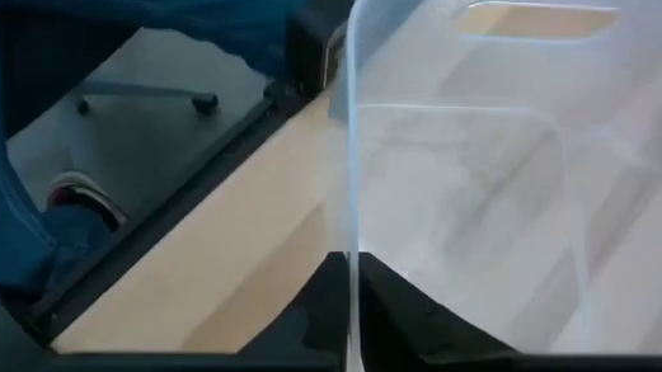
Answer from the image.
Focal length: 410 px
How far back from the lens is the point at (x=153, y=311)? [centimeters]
I'd say 19.3 cm.
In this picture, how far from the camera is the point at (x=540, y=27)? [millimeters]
Close to 272 mm.
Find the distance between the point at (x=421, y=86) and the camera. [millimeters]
Maybe 248 mm.
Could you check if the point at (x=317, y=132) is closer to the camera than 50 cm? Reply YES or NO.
YES.
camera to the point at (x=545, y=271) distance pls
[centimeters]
Around 22.6 cm.
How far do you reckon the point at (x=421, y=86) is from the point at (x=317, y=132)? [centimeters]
Best guess: 7.0 cm.
